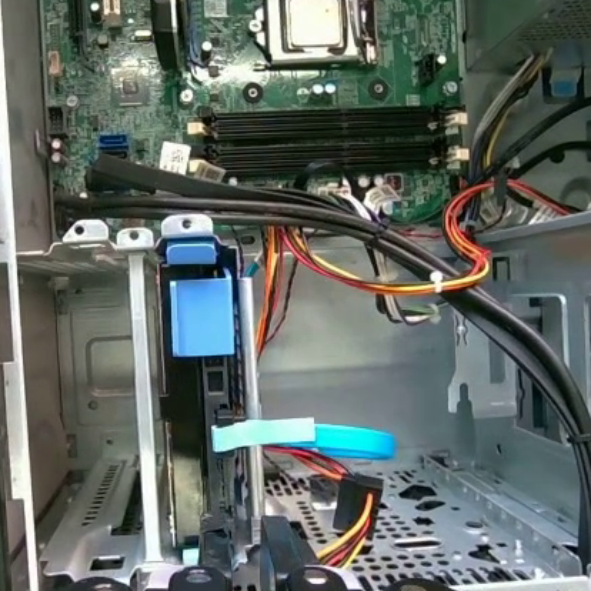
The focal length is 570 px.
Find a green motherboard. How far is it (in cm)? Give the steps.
Location: (107, 82)
Edge pixels: (46, 79), (458, 79)
Span in pixels = 458 - 46 = 412 px
True span ≈ 24.5 cm
Depth = focal length × true span / span in pixels = 570 × 24.5 / 412 = 33.9 cm
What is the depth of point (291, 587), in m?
0.109
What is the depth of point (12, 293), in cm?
18.1
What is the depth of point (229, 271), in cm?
20.2
